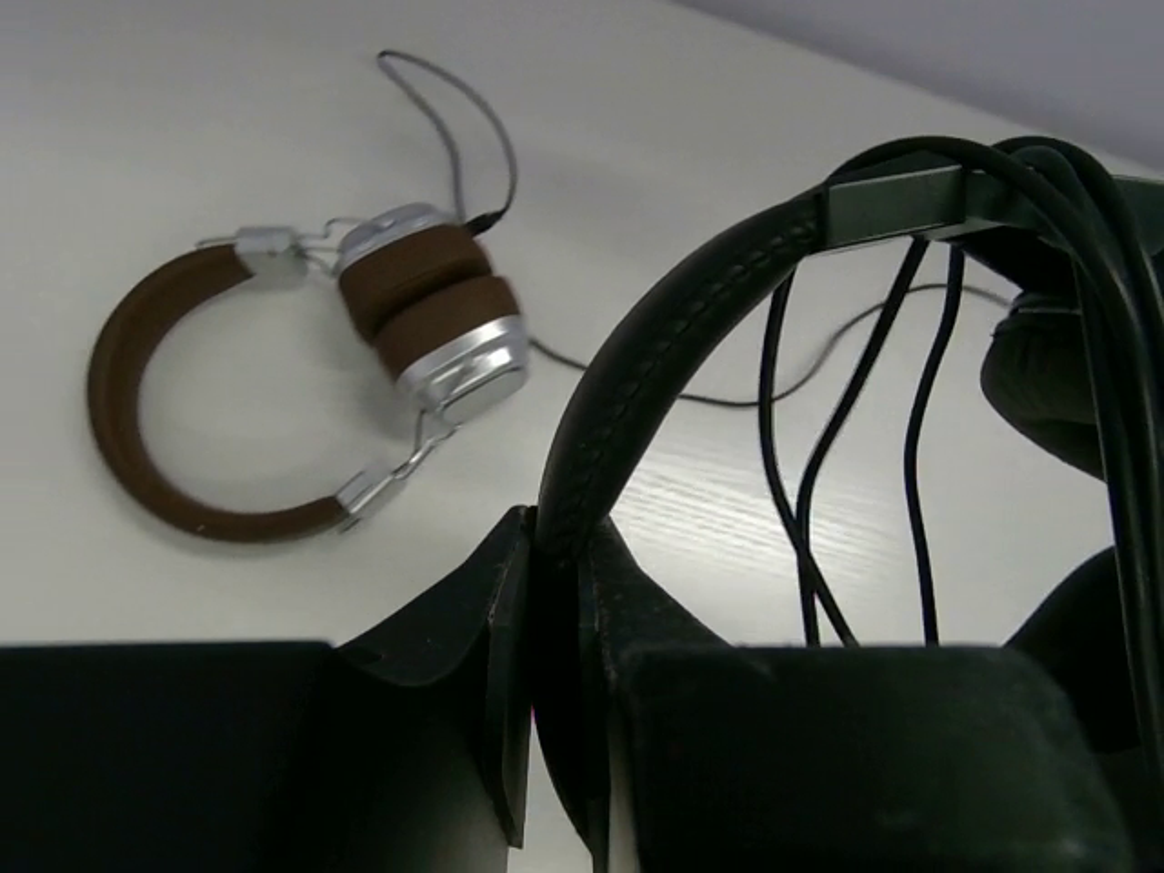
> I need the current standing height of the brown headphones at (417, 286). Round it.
Its top is 7 cm up.
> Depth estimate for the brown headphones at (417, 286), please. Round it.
The camera is 32 cm from the brown headphones at (417, 286).
